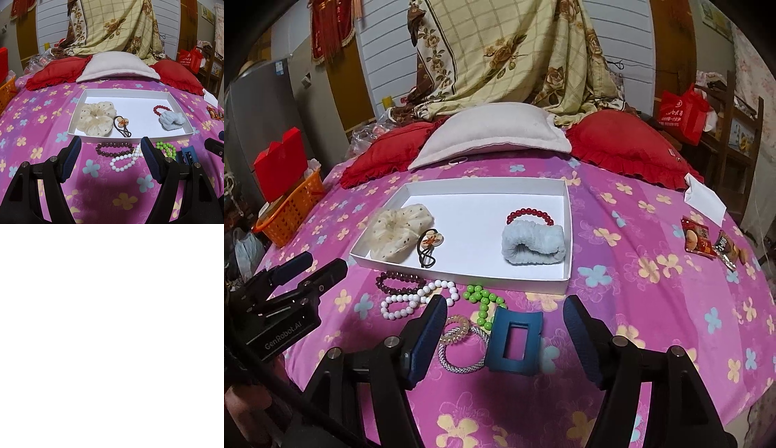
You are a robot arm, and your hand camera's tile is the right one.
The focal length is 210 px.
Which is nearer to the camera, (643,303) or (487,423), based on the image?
(487,423)

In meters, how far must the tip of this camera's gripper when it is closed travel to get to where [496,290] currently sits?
0.126

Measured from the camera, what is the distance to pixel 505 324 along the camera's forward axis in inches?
7.69

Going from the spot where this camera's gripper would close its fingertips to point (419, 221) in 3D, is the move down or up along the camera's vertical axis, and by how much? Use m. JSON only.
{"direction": "up", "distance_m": 0.075}

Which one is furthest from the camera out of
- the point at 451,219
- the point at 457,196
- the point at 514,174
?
the point at 514,174

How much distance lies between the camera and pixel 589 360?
7.0 centimetres

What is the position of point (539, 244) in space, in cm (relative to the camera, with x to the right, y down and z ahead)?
(4.4, 0.0, 25.0)

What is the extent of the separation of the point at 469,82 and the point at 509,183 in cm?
81.7

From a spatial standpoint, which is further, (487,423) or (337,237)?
(337,237)

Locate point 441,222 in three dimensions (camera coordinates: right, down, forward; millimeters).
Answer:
(-104, -39, 356)

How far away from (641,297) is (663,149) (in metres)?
0.387

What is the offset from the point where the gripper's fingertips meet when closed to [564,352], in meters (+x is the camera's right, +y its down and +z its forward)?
(0.062, 0.073, 0.060)

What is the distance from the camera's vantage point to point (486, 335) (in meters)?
0.213

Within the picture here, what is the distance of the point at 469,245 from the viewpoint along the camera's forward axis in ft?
1.012

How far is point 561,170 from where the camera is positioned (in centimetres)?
43.6

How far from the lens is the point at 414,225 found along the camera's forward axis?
316 millimetres

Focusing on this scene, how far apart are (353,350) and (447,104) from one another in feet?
3.269

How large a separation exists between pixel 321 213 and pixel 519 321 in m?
0.683

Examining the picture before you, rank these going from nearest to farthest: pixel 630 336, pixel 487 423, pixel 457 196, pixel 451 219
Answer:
pixel 487 423 → pixel 630 336 → pixel 451 219 → pixel 457 196

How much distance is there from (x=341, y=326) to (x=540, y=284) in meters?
0.288

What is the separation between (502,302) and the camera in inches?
9.34

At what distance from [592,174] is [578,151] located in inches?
3.76

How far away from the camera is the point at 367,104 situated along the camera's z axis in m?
0.969

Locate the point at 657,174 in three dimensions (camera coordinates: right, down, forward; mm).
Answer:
(350, -160, 367)

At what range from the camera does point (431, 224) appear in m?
0.358

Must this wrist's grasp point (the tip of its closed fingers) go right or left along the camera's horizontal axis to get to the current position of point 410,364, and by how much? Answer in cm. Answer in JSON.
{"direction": "left", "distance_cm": 3.4}
